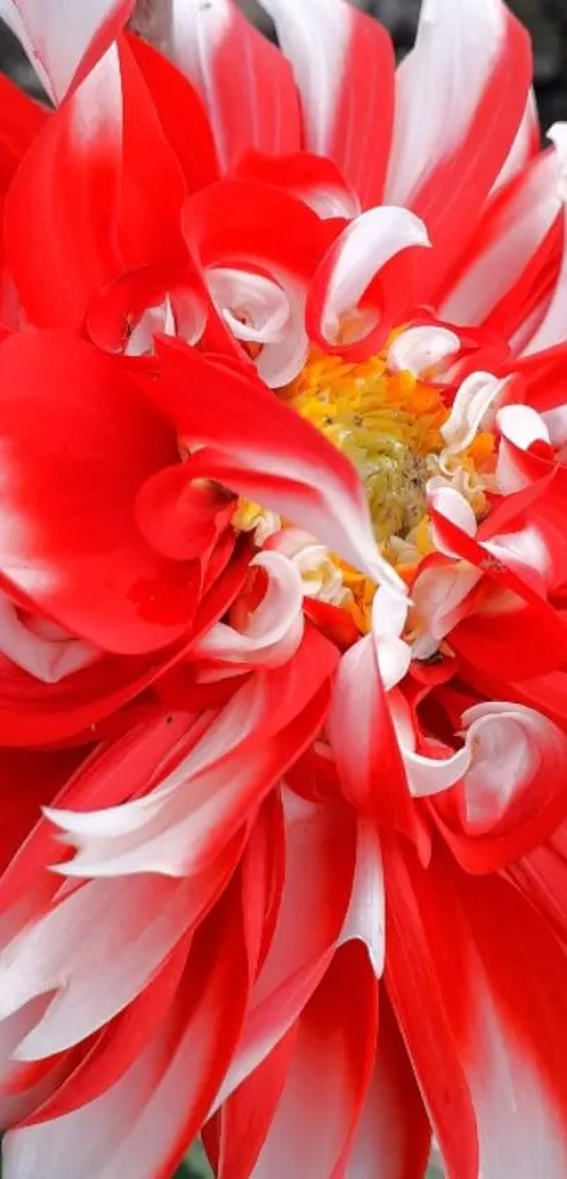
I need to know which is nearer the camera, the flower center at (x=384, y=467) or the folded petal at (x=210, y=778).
The folded petal.
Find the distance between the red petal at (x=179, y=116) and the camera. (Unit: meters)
0.242 meters.
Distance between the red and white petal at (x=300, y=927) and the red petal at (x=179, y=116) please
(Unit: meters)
0.089 meters.
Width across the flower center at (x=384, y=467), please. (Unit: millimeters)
26 millimeters.
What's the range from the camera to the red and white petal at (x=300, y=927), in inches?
9.2 inches.
